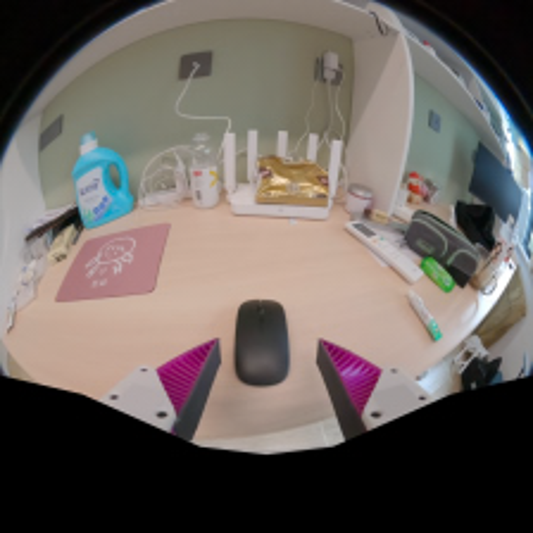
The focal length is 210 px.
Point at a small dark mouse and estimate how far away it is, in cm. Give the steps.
Location: (262, 339)
Edge pixels: (236, 342), (286, 342)
Size in pixels = 286 - 236 = 50 px
Actual size ~ 5.3 cm
Depth = focal length * actual size / size in pixels = 210 * 5.3 / 50 = 22.3 cm
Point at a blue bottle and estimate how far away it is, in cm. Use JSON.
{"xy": [98, 201], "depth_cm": 39.4}
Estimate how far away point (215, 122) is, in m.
0.453
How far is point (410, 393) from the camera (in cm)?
6.6
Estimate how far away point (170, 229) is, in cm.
41.1
